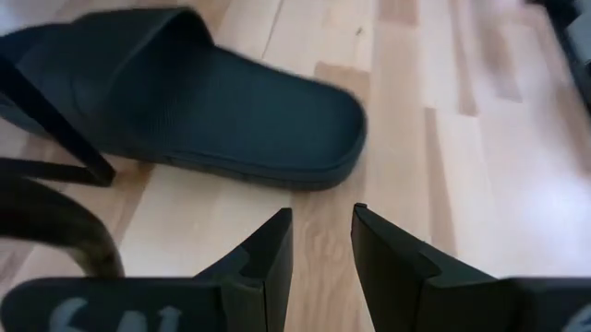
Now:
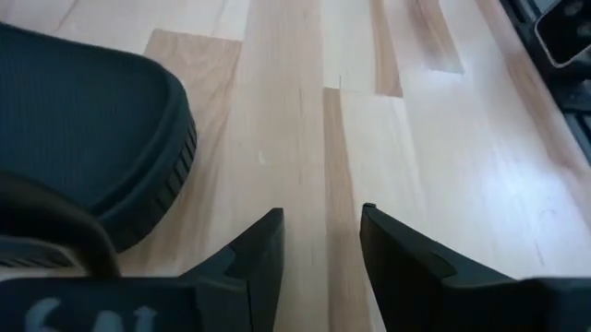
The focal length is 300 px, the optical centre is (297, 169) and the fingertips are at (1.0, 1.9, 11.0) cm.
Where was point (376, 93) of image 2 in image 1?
[459, 113]
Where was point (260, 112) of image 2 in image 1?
[386, 122]
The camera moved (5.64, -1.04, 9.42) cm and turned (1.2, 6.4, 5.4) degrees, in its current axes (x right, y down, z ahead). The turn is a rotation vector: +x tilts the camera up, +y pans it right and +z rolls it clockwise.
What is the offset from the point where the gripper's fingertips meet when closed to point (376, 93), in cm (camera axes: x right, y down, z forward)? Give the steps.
Match in image 1: (459, 113)
Lens distortion: small, but the shift is too small to rely on once the turn is undone
Estimated depth ≈ 16.0 cm
Right of the camera = (x - centre x) * depth / focal length = (376 - 297) * 16.0 / 300 = 4.2 cm
Down from the camera = (y - centre y) * depth / focal length = (93 - 169) * 16.0 / 300 = -4.1 cm
From the fingertips = (right, down, depth) - fingertips = (4.2, -4.1, 16.0) - (1.0, 1.9, 11.0) = (3.2, -6.0, 5.0) cm
Between the fingers? no
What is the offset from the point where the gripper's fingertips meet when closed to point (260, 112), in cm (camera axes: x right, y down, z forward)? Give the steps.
Match in image 1: (386, 122)
Lens distortion: small
Without the rotation = (386, 122) rotated by (-1.2, -6.4, -5.4) degrees = (346, 123)
Disparity in x = 346 - 260 = 86 px
Pixels from centre = 346 - 297 = 49 px
Depth = (focal length * move right - pixels from centre * move ahead) / disparity = (300 * 5.64 - 49 * 9.42) / 86 = (1692 - 461.58) / 86 = 1230.42 / 86 = 14.3 cm
Right of the camera = (x - centre x) * depth / focal length = (260 - 297) * 14.3 / 300 = -1.8 cm
Down from the camera = (y - centre y) * depth / focal length = (112 - 169) * 14.3 / 300 = -2.7 cm
From the fingertips = (right, down, depth) - fingertips = (-1.8, -2.7, 14.3) - (1.0, 1.9, 11.0) = (-2.8, -4.6, 3.3) cm
Between the fingers? no
